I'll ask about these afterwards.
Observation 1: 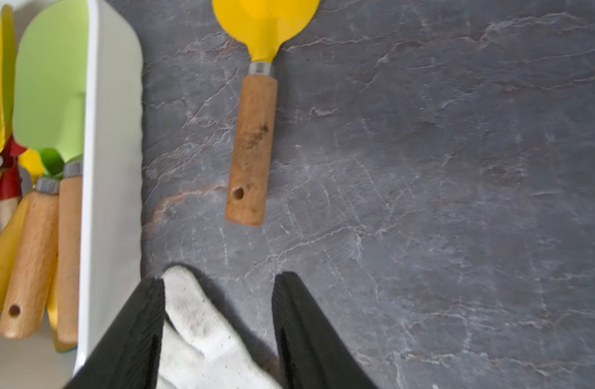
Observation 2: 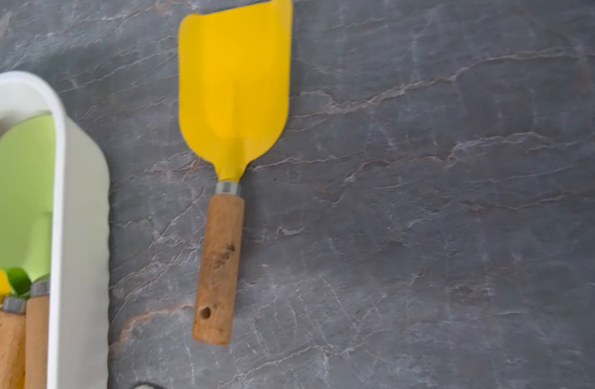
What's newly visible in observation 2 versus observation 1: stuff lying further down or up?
up
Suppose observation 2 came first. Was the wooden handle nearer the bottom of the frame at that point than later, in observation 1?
yes
